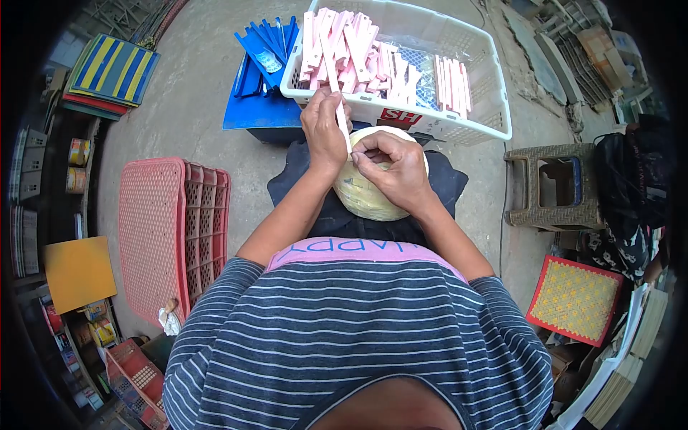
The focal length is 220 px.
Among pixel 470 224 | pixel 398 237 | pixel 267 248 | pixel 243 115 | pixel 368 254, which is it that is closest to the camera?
pixel 368 254

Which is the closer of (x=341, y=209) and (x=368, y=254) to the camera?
(x=368, y=254)

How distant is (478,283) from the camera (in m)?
0.271

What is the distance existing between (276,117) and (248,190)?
396 mm

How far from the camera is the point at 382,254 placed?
221mm

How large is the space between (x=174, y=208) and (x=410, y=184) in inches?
24.67

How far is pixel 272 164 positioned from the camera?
0.799m

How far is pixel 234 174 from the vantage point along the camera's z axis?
79.8cm

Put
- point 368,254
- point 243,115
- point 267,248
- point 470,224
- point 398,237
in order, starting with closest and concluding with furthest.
point 368,254 → point 267,248 → point 398,237 → point 243,115 → point 470,224

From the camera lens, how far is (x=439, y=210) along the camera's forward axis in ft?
0.875

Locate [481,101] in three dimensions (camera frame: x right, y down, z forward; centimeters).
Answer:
(35.4, -31.4, 43.9)

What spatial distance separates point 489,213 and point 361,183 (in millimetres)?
809

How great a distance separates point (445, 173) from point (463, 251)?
18.2 cm

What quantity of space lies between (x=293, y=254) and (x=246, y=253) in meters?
0.106

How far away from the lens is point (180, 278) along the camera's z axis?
0.510 meters

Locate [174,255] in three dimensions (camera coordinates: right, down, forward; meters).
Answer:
(-0.512, 0.104, 0.500)

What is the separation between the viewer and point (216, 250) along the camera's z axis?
0.729 m

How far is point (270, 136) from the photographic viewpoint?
0.732 metres

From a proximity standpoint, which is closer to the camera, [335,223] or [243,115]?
[335,223]

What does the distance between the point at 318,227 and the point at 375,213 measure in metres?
0.113

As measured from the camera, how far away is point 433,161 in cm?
39.5

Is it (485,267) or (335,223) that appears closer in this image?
(485,267)

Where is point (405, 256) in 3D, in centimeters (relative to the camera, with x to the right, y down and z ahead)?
(6.0, 3.7, 21.7)
